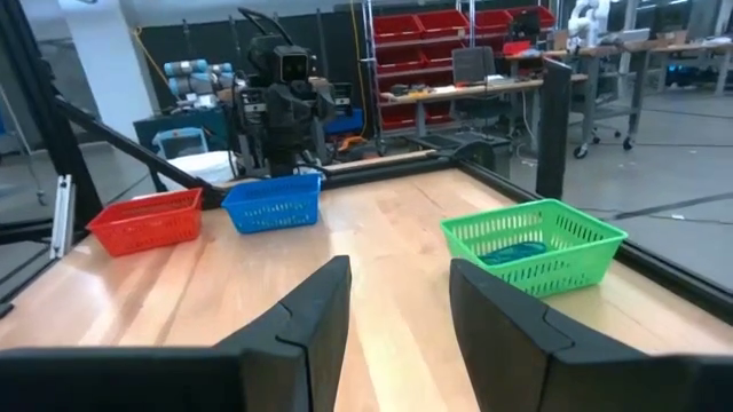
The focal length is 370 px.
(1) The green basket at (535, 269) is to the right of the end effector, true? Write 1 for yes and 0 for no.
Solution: 1
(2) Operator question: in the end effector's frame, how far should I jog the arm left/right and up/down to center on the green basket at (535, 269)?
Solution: right 14.0 centimetres, down 11.4 centimetres
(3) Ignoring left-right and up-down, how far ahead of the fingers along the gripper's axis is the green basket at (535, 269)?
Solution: approx. 20.0 centimetres
